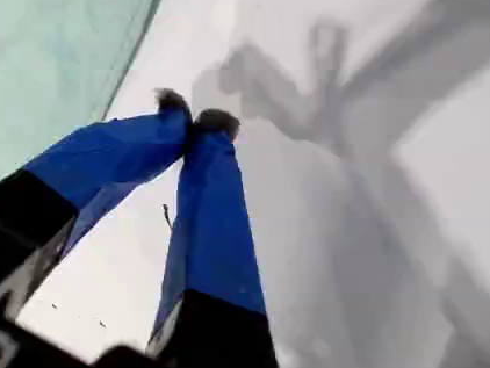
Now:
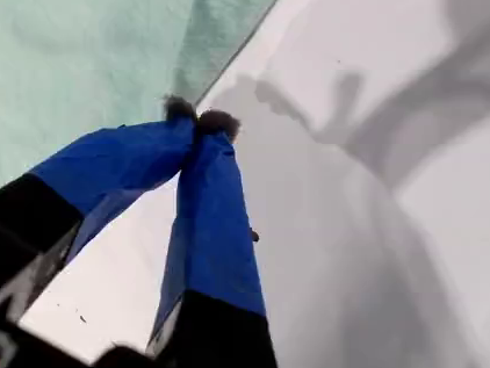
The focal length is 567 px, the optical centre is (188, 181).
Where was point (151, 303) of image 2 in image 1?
[155, 291]
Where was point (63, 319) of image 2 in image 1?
[85, 334]
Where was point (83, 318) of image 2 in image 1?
[101, 327]
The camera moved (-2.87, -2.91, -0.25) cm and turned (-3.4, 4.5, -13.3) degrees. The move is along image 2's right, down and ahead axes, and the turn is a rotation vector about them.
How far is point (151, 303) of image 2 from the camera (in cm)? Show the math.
In image 1: (155, 291)
Lens distortion: small
With the camera's turn undone = (155, 291) rotated by (3.4, -4.5, 13.3) degrees = (90, 242)
Shift in x = 90 - 151 = -61 px
Pixels from centre = 90 - 188 = -98 px
Depth = (focal length × move right - pixels from centre × move ahead) / shift = (567 × (-2.87) - (-98) × (-0.25)) / (-61) = (-1627.29 - 24.5) / (-61) = -1651.79 / (-61) = 27.1 cm
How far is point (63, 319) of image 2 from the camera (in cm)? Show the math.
In image 1: (85, 334)
Lens distortion: small
With the camera's turn undone = (85, 334) rotated by (3.4, -4.5, 13.3) degrees = (11, 268)
Shift in x = 11 - 63 = -52 px
Pixels from centre = 11 - 188 = -177 px
Depth = (focal length × move right - pixels from centre × move ahead) / shift = (567 × (-2.87) - (-177) × (-0.25)) / (-52) = (-1627.29 - 44.25) / (-52) = -1671.54 / (-52) = 32.1 cm
